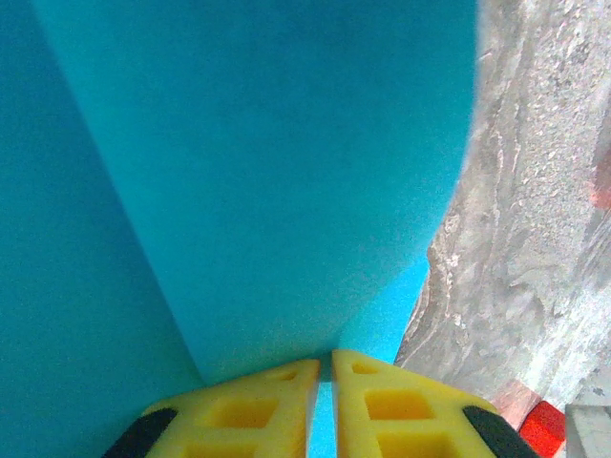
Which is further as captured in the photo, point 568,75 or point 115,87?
point 568,75

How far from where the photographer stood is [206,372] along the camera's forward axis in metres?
0.070

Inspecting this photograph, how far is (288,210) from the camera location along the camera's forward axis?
65 millimetres

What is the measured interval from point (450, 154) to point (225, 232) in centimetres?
5.5

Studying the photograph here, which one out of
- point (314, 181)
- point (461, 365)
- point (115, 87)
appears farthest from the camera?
point (461, 365)

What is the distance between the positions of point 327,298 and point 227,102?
0.047 metres

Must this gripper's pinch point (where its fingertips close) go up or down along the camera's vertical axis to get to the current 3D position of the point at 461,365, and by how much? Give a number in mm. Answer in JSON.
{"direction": "down", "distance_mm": 23}

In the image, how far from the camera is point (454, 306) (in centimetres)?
12.6

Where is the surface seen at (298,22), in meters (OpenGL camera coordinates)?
(-0.002, 0.029, -0.052)

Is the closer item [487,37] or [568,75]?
[487,37]

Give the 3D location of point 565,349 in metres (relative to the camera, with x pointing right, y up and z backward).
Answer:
(0.204, -0.096, -0.296)

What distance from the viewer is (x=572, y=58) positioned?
9.9 cm

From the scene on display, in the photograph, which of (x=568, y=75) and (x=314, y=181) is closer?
(x=314, y=181)

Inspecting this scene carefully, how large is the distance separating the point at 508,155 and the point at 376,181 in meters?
0.050

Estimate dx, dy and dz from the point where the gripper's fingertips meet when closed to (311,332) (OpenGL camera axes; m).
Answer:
(-0.001, 0.012, 0.009)

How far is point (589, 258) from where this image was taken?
209 mm

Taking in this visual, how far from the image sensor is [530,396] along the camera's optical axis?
29.5 centimetres

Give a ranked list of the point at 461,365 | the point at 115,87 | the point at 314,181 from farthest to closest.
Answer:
the point at 461,365 → the point at 314,181 → the point at 115,87

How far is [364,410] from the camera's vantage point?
62 millimetres

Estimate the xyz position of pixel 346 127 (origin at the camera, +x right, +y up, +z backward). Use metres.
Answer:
(0.006, 0.017, -0.064)

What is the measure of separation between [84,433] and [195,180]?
0.045 meters

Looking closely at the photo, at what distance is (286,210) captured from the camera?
6.5 centimetres

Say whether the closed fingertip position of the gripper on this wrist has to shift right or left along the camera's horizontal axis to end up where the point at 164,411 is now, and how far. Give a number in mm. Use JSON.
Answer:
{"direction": "left", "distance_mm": 26}

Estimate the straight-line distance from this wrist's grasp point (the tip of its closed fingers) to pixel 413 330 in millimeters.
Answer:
38

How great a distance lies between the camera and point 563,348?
0.955 ft

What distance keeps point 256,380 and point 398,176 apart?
1.97 inches
